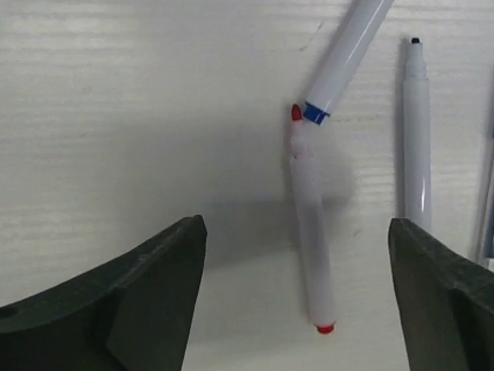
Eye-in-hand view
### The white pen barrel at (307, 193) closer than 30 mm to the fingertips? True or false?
True

